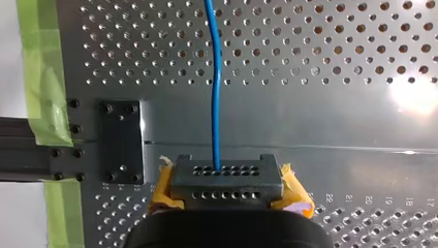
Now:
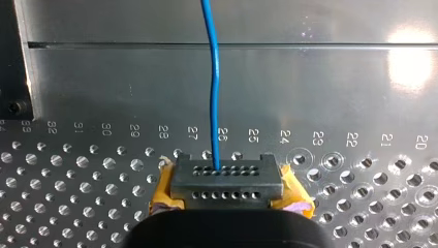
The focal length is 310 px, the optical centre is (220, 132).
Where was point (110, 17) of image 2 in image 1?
[193, 130]
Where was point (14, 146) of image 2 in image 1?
[128, 199]
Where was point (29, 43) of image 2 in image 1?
[145, 141]
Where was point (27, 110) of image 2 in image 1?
[141, 178]
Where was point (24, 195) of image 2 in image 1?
[129, 230]
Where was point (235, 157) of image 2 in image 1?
hidden
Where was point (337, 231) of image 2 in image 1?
out of view
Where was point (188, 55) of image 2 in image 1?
[236, 150]
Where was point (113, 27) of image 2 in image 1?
[194, 135]
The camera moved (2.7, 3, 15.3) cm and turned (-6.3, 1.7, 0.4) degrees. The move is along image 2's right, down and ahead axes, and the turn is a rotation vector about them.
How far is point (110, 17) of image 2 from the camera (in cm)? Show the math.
In image 1: (193, 130)
Lens distortion: small
Without the rotation = (193, 130) rotated by (6.3, -1.7, -0.4) degrees = (183, 96)
Disparity in y = 96 - 17 = 79 px
Pixels from centre = 96 - 132 = -36 px
Depth = (focal length · move down - pixels from centre · move ahead) / disparity = (310 · 3 - (-36) · 15.3) / 79 = (930 - (-550.8)) / 79 = 1480.8 / 79 = 18.7 cm
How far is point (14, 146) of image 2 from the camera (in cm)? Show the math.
In image 1: (128, 199)
Lens distortion: small
Without the rotation = (128, 199) rotated by (6.3, -1.7, -0.4) degrees = (120, 165)
Disparity in x = 120 - 14 = 106 px
Pixels from centre = 120 - 220 = -100 px
Depth = (focal length · move right - pixels from centre · move ahead) / disparity = (310 · 2.7 - (-100) · 15.3) / 106 = (837 - (-1530)) / 106 = 2367 / 106 = 22.3 cm
